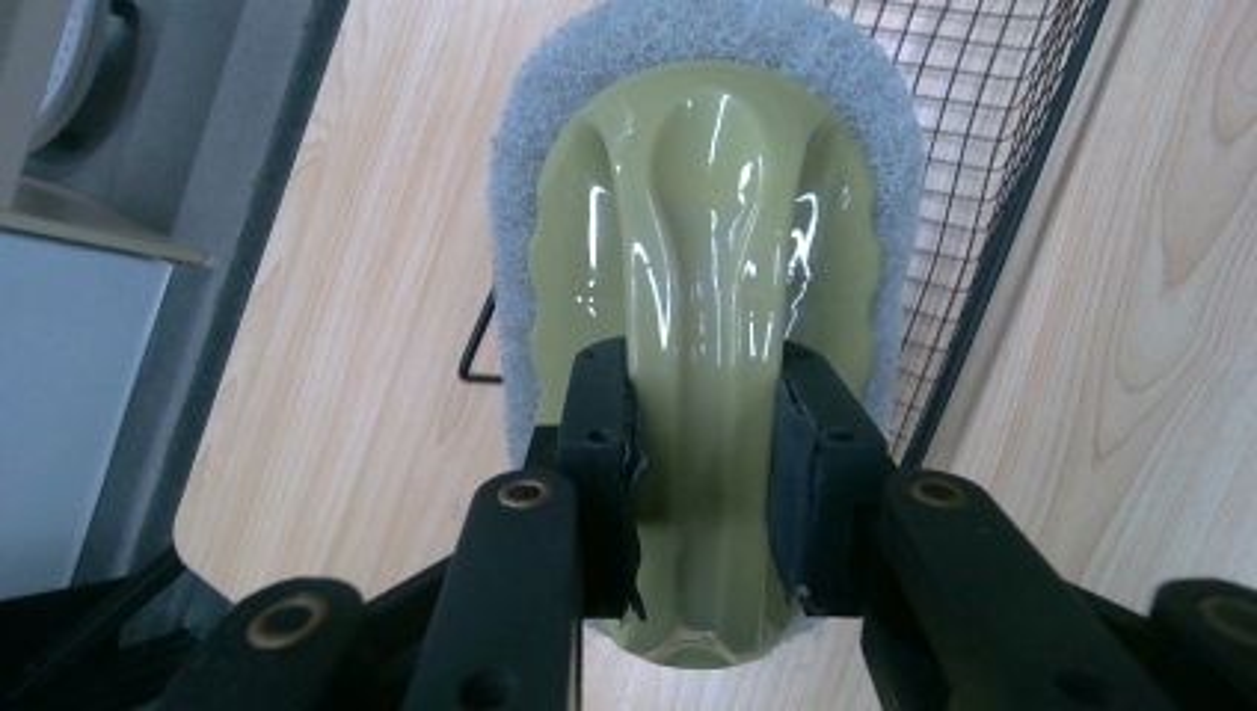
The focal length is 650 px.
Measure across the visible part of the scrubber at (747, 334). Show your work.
Physical span ≈ 8.5 cm
Edges: (502, 334), (899, 334)
Span in pixels = 899 - 502 = 397 px
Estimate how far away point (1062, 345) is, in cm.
25.5
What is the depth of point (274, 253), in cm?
42.1
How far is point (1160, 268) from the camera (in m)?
0.244
